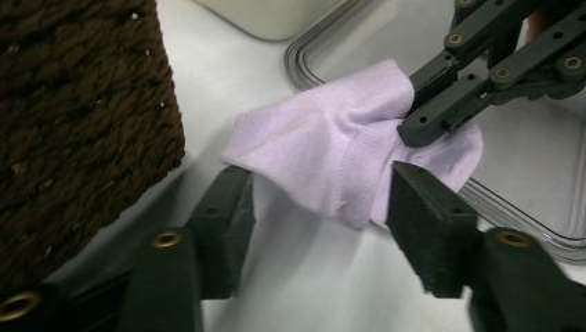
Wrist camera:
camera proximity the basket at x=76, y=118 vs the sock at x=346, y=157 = basket
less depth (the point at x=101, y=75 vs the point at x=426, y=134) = point at x=101, y=75
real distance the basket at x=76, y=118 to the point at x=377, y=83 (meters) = 0.107
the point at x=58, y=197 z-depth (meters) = 0.088
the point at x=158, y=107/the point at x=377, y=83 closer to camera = point at x=158, y=107
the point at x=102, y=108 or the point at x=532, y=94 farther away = point at x=532, y=94
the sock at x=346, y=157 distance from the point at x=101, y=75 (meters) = 0.079
